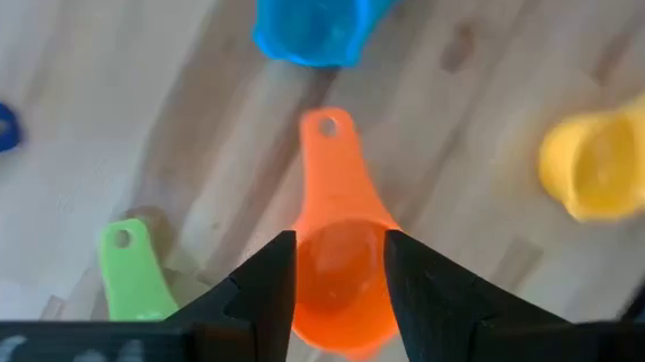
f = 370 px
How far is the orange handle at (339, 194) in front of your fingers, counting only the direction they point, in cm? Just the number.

9

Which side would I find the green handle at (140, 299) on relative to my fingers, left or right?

left

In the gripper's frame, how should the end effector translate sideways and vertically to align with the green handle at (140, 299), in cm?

left: 11 / down: 8

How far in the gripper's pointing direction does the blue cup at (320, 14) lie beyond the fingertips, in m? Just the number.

0.15

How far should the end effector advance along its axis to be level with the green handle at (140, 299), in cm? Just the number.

8

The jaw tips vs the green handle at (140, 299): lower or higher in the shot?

higher

